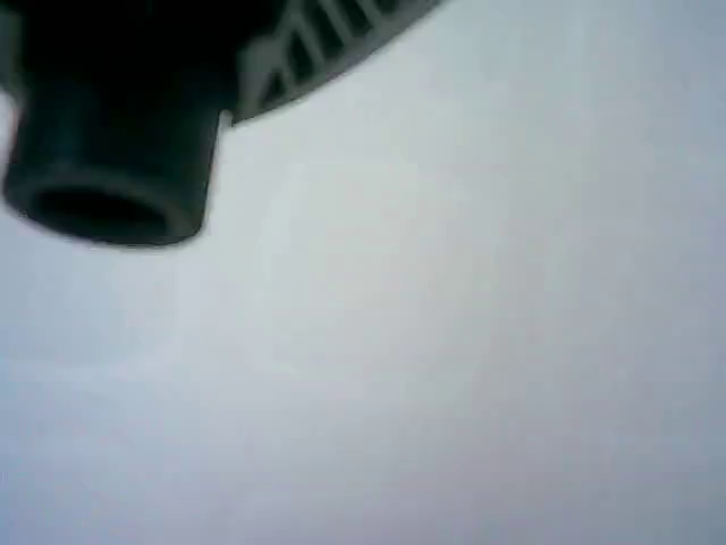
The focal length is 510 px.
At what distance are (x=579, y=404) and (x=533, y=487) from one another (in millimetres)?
50

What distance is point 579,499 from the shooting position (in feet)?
0.896

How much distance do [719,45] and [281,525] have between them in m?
0.335

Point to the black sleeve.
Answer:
(108, 153)

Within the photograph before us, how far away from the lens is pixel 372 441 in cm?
27.5

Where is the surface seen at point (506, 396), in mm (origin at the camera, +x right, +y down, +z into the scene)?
(79, 69, 271)

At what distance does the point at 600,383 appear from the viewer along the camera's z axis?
0.269 metres

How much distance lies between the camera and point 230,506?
28.0 centimetres

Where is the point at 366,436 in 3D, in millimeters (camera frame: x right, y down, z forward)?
(6, 92, 275)

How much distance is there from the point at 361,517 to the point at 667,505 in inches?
6.39

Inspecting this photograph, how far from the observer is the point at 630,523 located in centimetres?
27.3

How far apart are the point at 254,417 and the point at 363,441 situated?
0.196 feet

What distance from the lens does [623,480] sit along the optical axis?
0.272 metres

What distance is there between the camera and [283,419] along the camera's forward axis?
27.6 cm

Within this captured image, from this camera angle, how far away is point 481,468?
27.4cm
